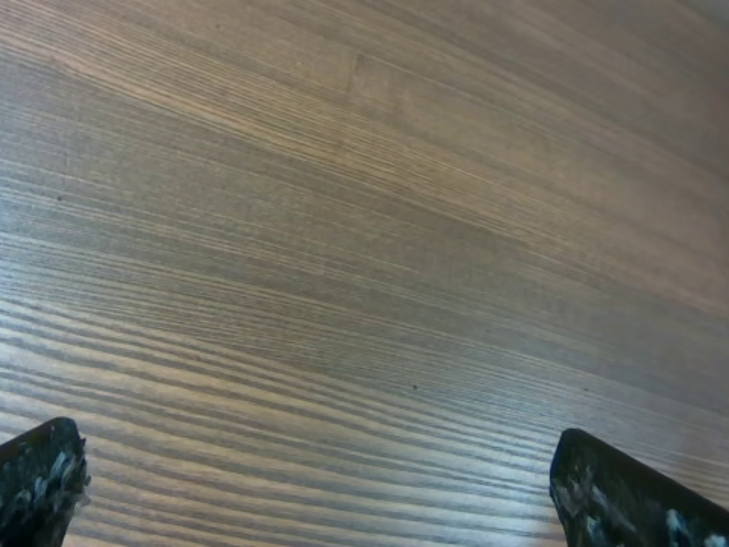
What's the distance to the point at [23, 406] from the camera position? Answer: 19.3 cm
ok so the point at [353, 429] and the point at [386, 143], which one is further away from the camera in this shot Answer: The point at [386, 143]
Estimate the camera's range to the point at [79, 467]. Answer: 9.1 cm
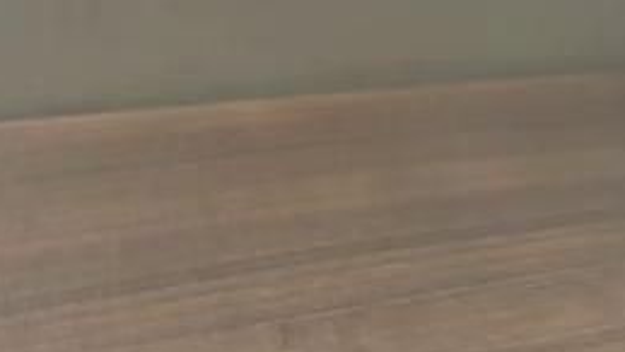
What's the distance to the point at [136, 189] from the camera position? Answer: 50.5 cm
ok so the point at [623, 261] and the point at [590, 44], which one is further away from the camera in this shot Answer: The point at [590, 44]
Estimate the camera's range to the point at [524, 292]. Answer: 40.8 cm
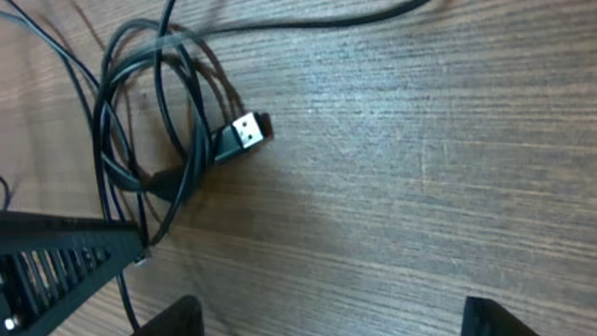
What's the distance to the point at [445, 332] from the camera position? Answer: 16.2 cm
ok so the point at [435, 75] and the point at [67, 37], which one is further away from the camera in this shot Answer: The point at [67, 37]
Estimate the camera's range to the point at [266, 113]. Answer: 20.8 cm
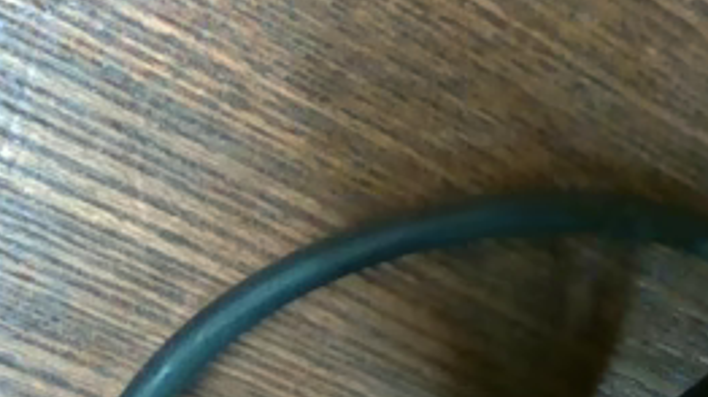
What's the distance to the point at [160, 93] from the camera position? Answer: 8.2 cm
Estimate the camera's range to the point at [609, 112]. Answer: 8.4 cm
